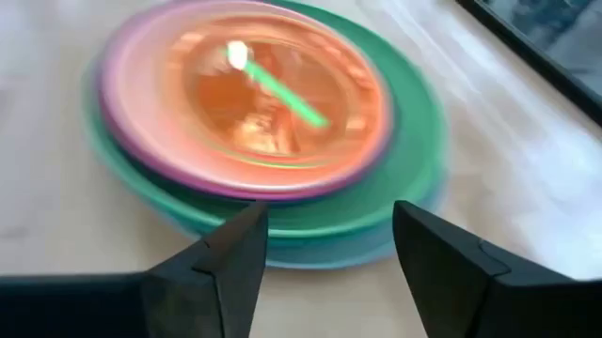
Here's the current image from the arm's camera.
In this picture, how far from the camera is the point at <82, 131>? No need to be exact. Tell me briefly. Around 9 in.
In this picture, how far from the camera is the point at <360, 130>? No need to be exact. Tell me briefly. Around 8 in.
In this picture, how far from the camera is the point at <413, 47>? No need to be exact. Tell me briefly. Around 17 in.
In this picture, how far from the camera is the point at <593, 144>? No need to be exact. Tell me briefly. Around 14 in.
